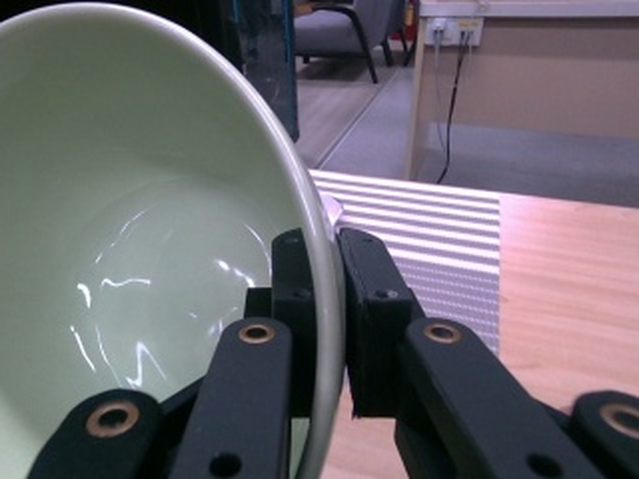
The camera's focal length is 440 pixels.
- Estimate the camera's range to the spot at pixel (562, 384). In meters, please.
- Close to 0.291 m.
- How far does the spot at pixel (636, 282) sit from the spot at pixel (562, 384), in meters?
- That's roughly 0.143 m.
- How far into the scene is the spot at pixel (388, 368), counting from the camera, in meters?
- Close to 0.075 m.
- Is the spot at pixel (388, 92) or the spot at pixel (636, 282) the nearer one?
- The nearer one is the spot at pixel (636, 282).
